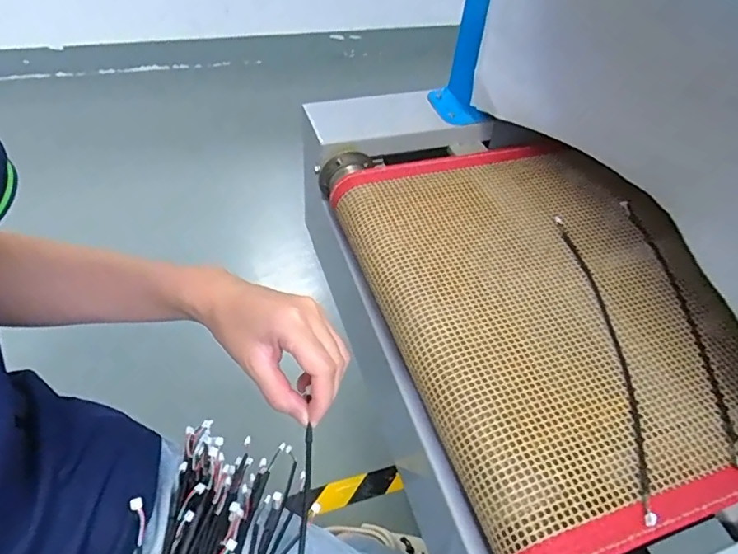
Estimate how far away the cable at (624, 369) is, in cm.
40.5
